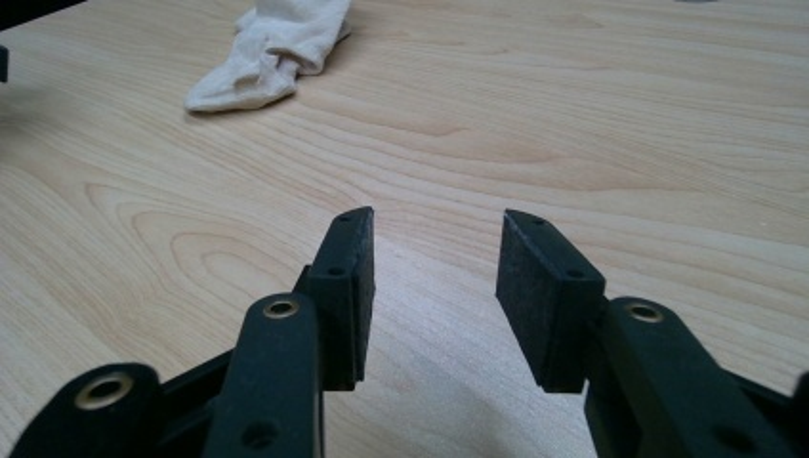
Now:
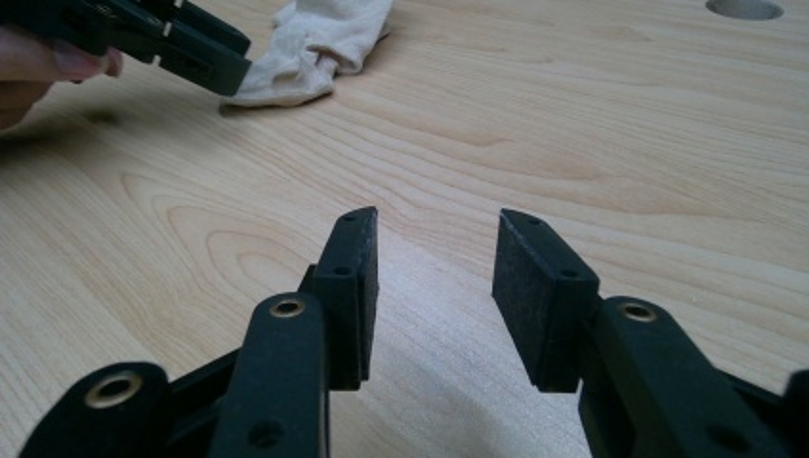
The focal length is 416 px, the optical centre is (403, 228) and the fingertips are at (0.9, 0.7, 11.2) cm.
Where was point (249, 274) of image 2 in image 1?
[213, 272]
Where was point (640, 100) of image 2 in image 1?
[591, 83]
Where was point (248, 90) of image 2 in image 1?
[211, 95]
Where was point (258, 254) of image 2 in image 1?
[222, 253]
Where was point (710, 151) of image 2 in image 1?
[657, 128]
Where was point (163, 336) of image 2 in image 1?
[128, 337]
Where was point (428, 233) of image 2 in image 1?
[386, 222]
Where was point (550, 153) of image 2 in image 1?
[505, 139]
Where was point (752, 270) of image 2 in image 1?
[693, 236]
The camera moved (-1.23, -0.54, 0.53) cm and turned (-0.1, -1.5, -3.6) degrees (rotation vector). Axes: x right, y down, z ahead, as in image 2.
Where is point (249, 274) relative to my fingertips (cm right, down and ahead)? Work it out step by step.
Match in image 1: (213, 272)
Lens distortion: small
With the camera's turn undone = (213, 272) rotated by (0.1, 1.5, 3.6) degrees = (224, 259)
Parallax in x = 224 − 249 = -25 px
Pixels from centre = 224 − 403 = -179 px
Depth = (focal length × move right − pixels from centre × move ahead) / parallax = (416 × (-1.23) − (-179) × 0.53) / (-25) = (-511.68 − (-94.87)) / (-25) = -416.81 / (-25) = 16.7 cm
Right of the camera = (x − centre x) × depth / focal length = (249 − 403) × 16.7 / 416 = -6.2 cm
Down from the camera = (y − centre y) × depth / focal length = (274 − 228) × 16.7 / 416 = 1.8 cm
From the fingertips = (right, down, depth) − fingertips = (-6.2, 1.8, 16.7) − (0.9, 0.7, 11.2) = (-7.1, 1.1, 5.5) cm
Would the fingertips close on that exact spot? no
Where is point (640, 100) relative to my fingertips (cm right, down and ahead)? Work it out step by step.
Match in image 1: (591, 83)
Lens distortion: small
With the camera's turn undone = (591, 83) rotated by (0.1, 1.5, 3.6) degrees = (613, 93)
Parallax in x = 613 − 640 = -27 px
Pixels from centre = 613 − 403 = 210 px
Depth = (focal length × move right − pixels from centre × move ahead) / parallax = (416 × (-1.23) − 210 × 0.53) / (-27) = (-511.68 − 111.3) / (-27) = -622.98 / (-27) = 23.1 cm
Right of the camera = (x − centre x) × depth / focal length = (640 − 403) × 23.1 / 416 = 13.2 cm
Down from the camera = (y − centre y) × depth / focal length = (100 − 228) × 23.1 / 416 = -7.1 cm
From the fingertips = (right, down, depth) − fingertips = (13.2, -7.1, 23.1) − (0.9, 0.7, 11.2) = (12.3, -7.8, 11.9) cm
Would the fingertips close on that exact spot? no
